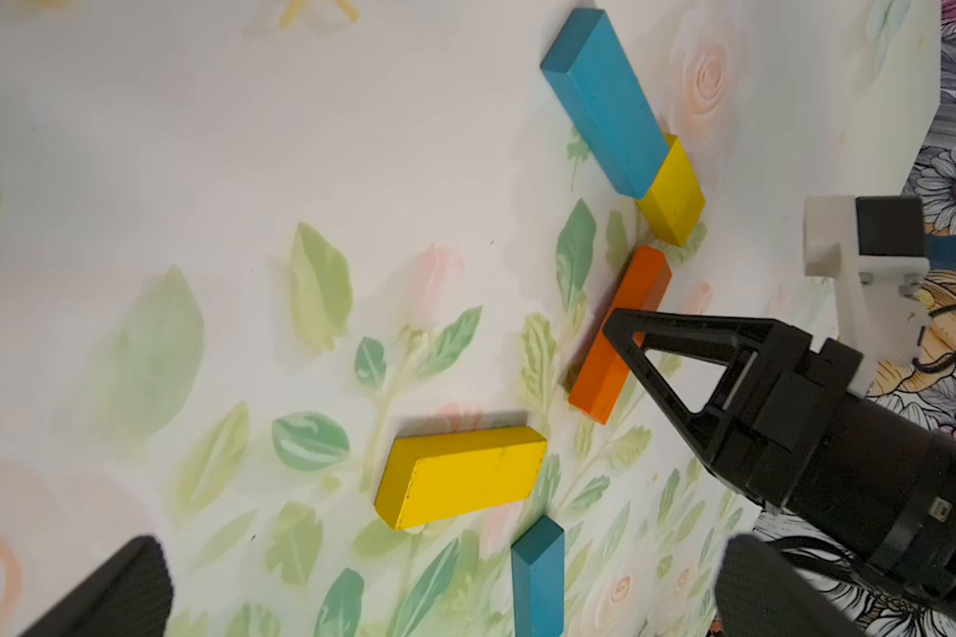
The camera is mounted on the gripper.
> How far should I advance the hand so its fingertips are level with the orange block located at (642, 288)?
[A] 14 inches [B] 26 inches [C] 8 inches
[C] 8 inches
> Could you work out how far sideways the hand must move to line up with the orange block located at (642, 288)?
[A] left 4 inches [B] right 4 inches
[B] right 4 inches
> Fingertips to the yellow block located at (454, 473), what's the distance?
[A] 4 inches [B] 6 inches
[B] 6 inches
